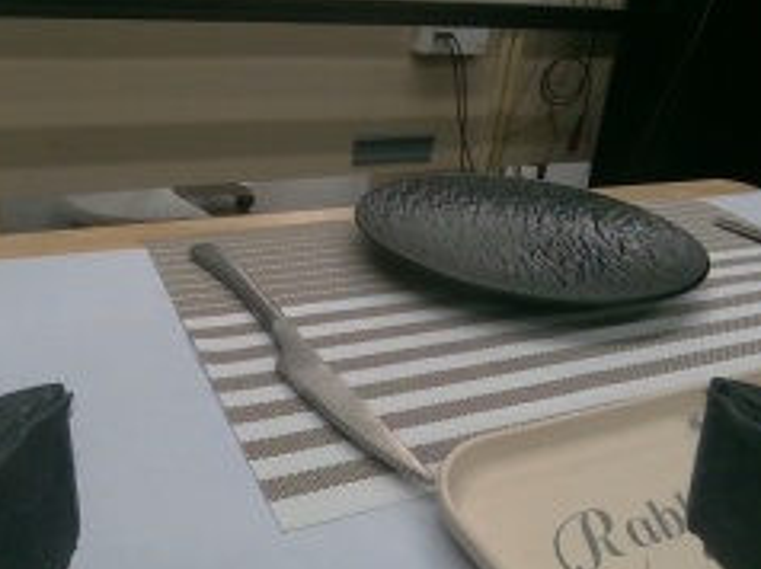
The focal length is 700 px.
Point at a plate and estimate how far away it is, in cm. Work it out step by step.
Position in the image: (541, 241)
Endpoints: (360, 205), (705, 274)
Span in the image = sqrt((705 - 360)**2 + (274 - 205)**2) = 352 px
Real span ~ 19.9 cm
Depth = focal length * real span / span in the image = 700 * 19.9 / 352 = 39.6 cm
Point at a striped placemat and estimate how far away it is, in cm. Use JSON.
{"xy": [468, 362], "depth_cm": 32.0}
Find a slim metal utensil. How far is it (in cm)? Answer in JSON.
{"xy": [302, 366], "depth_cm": 30.1}
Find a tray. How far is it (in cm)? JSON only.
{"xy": [567, 487], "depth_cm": 24.6}
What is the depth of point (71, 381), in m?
0.288
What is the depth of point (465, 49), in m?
1.525
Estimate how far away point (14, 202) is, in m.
1.348
